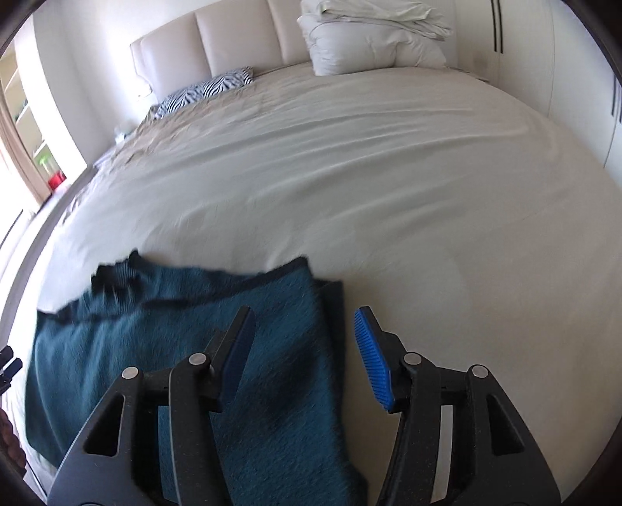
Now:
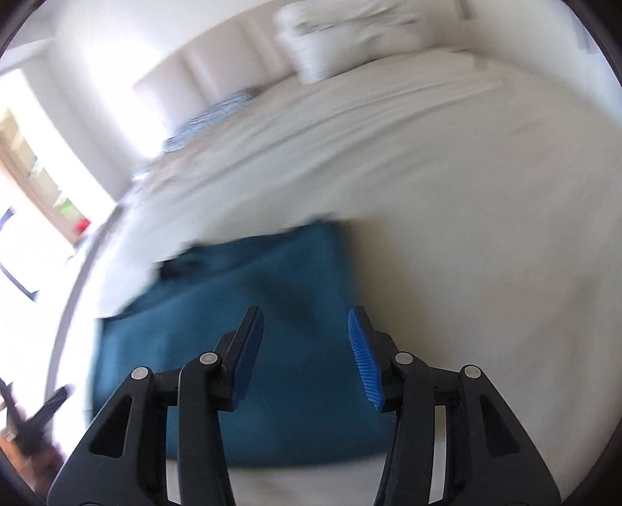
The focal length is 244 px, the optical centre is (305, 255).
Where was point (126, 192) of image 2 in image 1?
[105, 153]
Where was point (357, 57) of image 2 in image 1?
[378, 59]
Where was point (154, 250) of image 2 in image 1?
[104, 241]
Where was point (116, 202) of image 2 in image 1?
[88, 163]
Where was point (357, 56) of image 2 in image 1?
[378, 58]
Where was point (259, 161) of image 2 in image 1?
[242, 154]
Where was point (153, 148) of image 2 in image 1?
[140, 112]
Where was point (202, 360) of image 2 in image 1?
on the gripper
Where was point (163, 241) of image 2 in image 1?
[115, 230]
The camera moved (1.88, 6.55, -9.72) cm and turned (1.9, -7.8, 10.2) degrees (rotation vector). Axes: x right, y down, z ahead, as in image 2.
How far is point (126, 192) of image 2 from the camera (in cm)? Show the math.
Match in image 1: (105, 153)
Lens distortion: too large to triangulate
Depth by eye ≈ 175.5 cm
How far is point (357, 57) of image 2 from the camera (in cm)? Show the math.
Match in image 1: (378, 59)
Lens distortion: too large to triangulate
Depth by eye ≈ 83.1 cm
